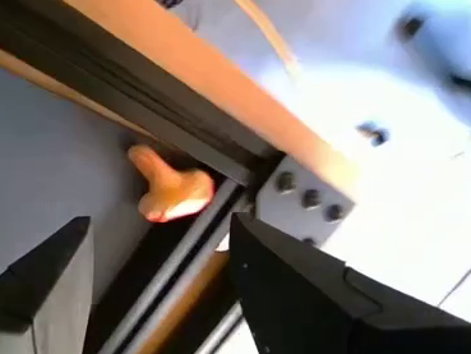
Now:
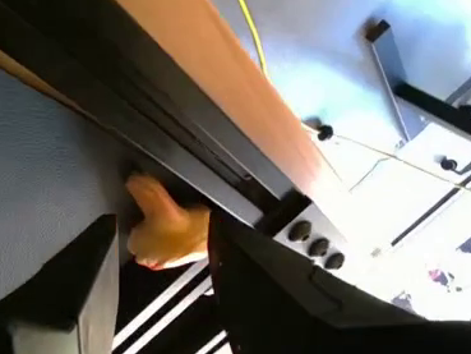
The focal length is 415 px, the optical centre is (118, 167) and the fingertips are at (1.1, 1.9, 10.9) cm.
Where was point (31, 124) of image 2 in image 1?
[33, 112]
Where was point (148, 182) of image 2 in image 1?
[145, 150]
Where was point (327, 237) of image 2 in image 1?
[318, 188]
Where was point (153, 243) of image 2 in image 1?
[157, 199]
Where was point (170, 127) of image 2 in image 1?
[158, 108]
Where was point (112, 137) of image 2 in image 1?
[109, 120]
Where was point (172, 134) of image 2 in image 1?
[161, 113]
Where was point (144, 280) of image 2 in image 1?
[156, 233]
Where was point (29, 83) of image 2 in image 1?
[31, 80]
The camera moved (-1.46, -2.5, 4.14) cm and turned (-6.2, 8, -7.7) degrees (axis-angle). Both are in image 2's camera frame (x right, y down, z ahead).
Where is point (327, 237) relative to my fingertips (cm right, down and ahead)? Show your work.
In image 1: (318, 188)
Lens distortion: small
Corrected for the turn = (318, 188) rotated by (6.2, -8, 7.7) degrees = (249, 165)
Disparity in x = 249 - 327 = -78 px
Pixels from centre = 249 - 118 = 131 px
Depth = (focal length * move right - pixels from centre * move ahead) / disparity = (415 * (-1.46) - 131 * 4.14) / (-78) = (-605.9 - 542.34) / (-78) = -1148.24 / (-78) = 14.7 cm
Right of the camera = (x - centre x) * depth / focal length = (327 - 118) * 14.7 / 415 = 7.4 cm
Down from the camera = (y - centre y) * depth / focal length = (237 - 167) * 14.7 / 415 = 2.5 cm
From the fingertips = (right, down, depth) - fingertips = (7.4, 2.5, 14.7) - (1.1, 1.9, 10.9) = (6.3, 0.6, 3.8) cm
Between the fingers? no
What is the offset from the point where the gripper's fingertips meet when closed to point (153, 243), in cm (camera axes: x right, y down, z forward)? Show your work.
In image 1: (157, 199)
Lens distortion: small
Corrected for the turn = (157, 199) rotated by (6.2, -8, 7.7) degrees = (97, 155)
Disparity in y = 155 - 243 = -88 px
Pixels from centre = 155 - 167 = -12 px
Depth = (focal length * move down - pixels from centre * move ahead) / disparity = (415 * (-2.5) - (-12) * 4.14) / (-88) = (-1037.5 - (-49.68)) / (-88) = -987.82 / (-88) = 11.2 cm
Right of the camera = (x - centre x) * depth / focal length = (153 - 118) * 11.2 / 415 = 0.9 cm
Down from the camera = (y - centre y) * depth / focal length = (243 - 167) * 11.2 / 415 = 2.1 cm
From the fingertips = (right, down, depth) - fingertips = (0.9, 2.1, 11.2) - (1.1, 1.9, 10.9) = (-0.2, 0.2, 0.3) cm
Between the fingers? yes
